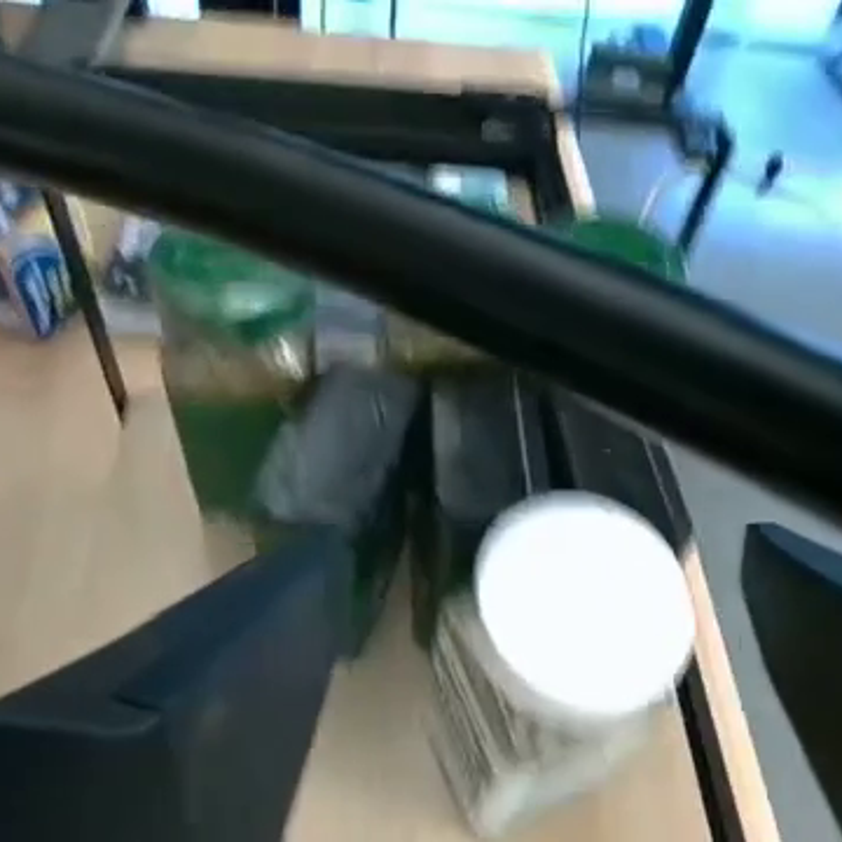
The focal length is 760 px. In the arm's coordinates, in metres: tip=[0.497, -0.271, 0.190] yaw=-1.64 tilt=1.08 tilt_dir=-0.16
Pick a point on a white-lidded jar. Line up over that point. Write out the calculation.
White-lidded jar: at (567, 630)
Spot straight below the gripper: (486, 686)
Error right in the picture ≈ 0.015 m
Error up in the picture ≈ 0.011 m
Picture right, in the arm's axes = (cos(yaw), sin(yaw)) = (cos(-1.64), sin(-1.64)) = (-0.069, -0.998)
Picture up, in the arm's axes = (-sin(yaw), cos(yaw)) = (0.998, -0.069)
Move = error right × picture right + error up × picture up = 0.015 × (-0.069, -0.998) + 0.011 × (0.998, -0.069) = (0.010, -0.016) m
New position = tip + move = (0.497, -0.271) + (0.010, -0.016) = (0.507, -0.287) m
Length of the move = √(0.010² + (-0.016)²) = 0.019 m
Lined up before moving (within 0.02 m)? 0.019 < 0.02, so yes
